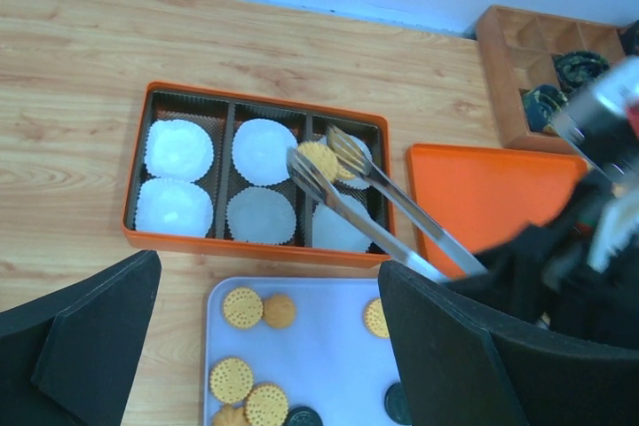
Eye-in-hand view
Input: Horizontal direction for moving the shallow orange tray at x=488, y=191 to the orange box at x=214, y=108? (left/right)
Output: Left
Input: Reply with right or left: which side of the round black cookie at x=394, y=401 is the orange box at x=214, y=108 on in the image?
Output: Left
Input: The round black cookie at x=394, y=401 is the target. Which way does the golden cookie at x=232, y=379 have to move in the image to reach it, right or left?
Output: Right
Input: Would a 0.078 m gap between the fingers be too small for the golden cookie at x=232, y=379? Return a boolean.
Output: False
Input: Up or down in the image: which way must the golden cookie at x=232, y=379 move to reach the orange box at x=214, y=108?
Output: Up
